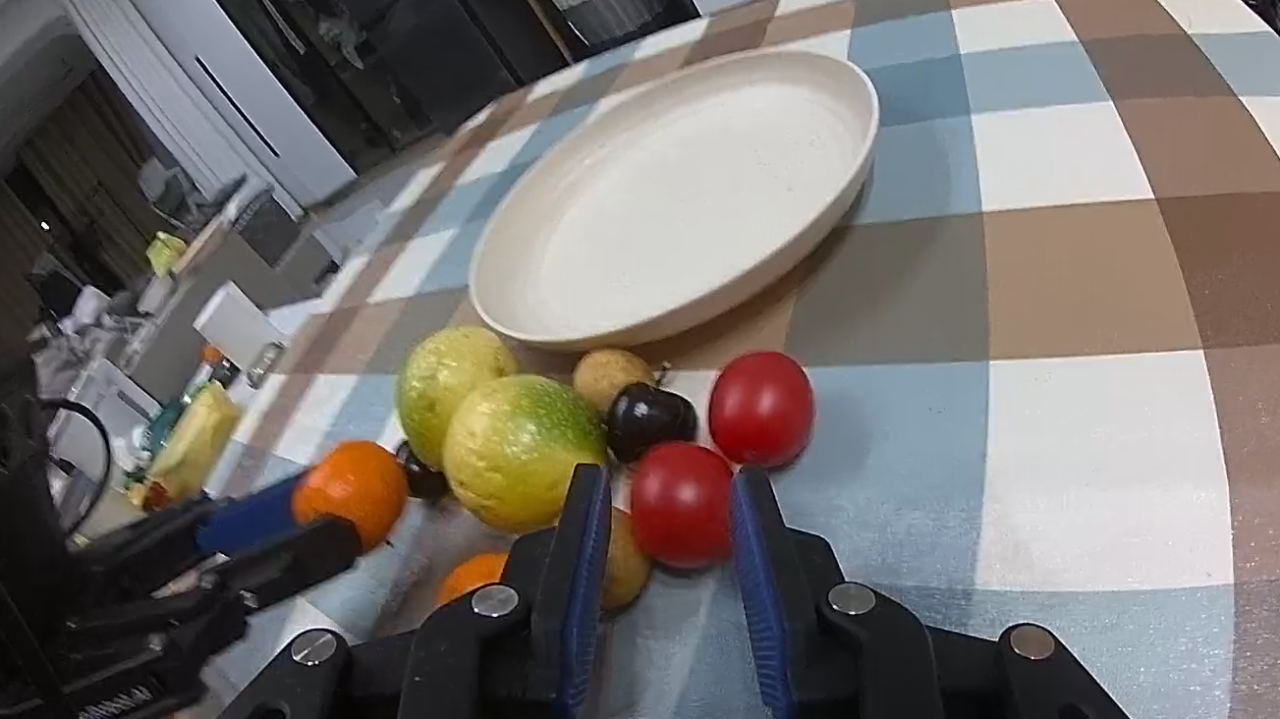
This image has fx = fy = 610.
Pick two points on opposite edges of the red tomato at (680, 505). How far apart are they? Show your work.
Physical size ≈ 3.3 cm
Edge pixels: (680, 442), (680, 571)
Size in the image = 571 − 442 = 129 px
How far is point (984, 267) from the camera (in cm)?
17.5
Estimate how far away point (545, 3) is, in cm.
189.7
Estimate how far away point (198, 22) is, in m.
2.079
